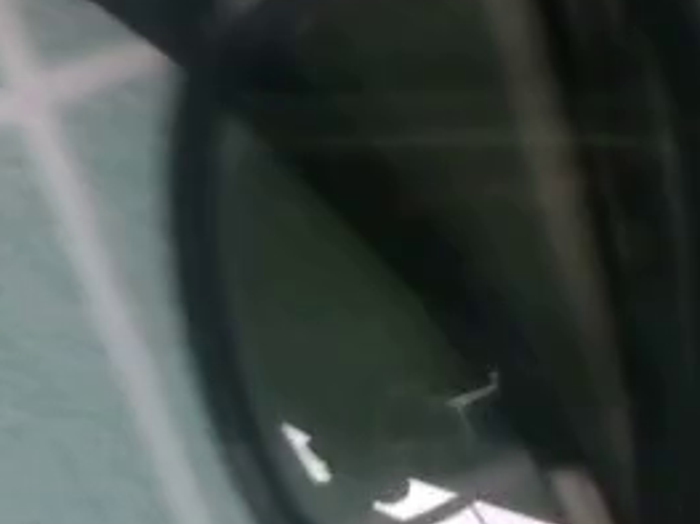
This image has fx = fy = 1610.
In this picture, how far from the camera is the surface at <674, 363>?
14.9 cm.

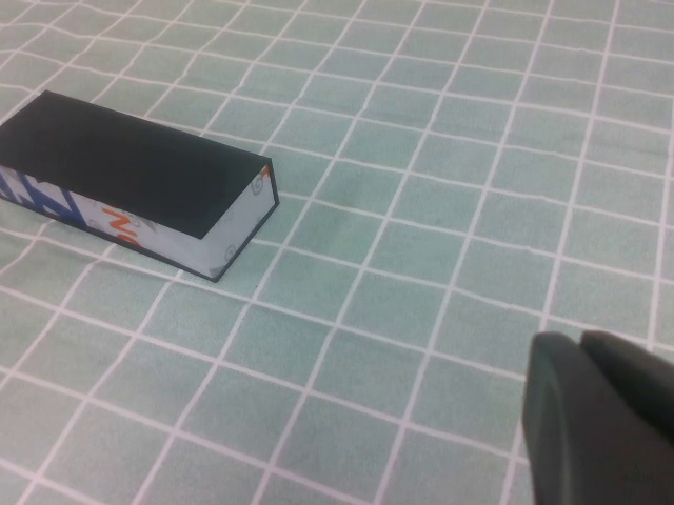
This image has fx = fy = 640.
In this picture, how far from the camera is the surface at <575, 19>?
50.6 cm.

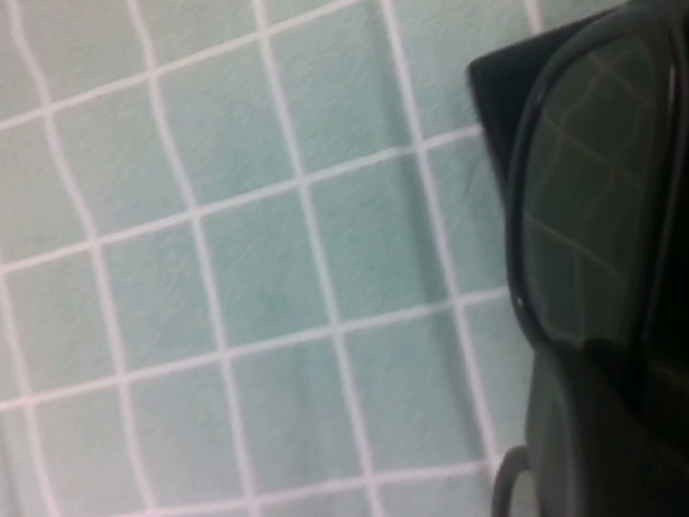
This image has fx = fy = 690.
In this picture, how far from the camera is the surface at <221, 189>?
24.7 cm.

